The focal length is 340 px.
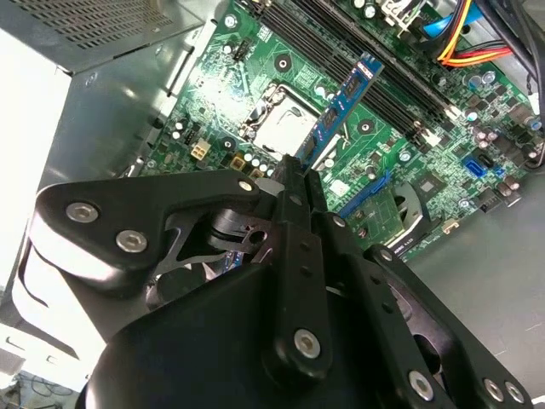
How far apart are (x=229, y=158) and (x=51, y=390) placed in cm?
295.1

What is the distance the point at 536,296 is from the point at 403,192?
9.8 centimetres

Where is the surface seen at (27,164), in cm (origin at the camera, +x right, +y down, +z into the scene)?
(-9.3, -1.4, 12.8)

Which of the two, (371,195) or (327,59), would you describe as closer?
(327,59)

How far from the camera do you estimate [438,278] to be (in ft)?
0.895

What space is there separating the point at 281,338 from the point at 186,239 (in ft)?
0.170

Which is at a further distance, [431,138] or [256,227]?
[431,138]

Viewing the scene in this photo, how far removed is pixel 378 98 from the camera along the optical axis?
0.232 metres

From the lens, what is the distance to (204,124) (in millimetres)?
262

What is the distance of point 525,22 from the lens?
5.85 inches

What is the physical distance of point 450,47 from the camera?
6.98 inches

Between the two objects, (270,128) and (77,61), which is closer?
(77,61)

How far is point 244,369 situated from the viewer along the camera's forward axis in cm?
6.2

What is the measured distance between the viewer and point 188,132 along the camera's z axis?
26.7 centimetres

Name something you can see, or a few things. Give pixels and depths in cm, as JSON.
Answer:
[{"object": "motherboard", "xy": [281, 64], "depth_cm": 23.0}]

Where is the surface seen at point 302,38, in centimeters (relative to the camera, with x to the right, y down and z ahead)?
(2.0, -10.6, 21.7)

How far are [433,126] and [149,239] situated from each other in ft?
0.701

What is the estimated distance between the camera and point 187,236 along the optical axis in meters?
0.110
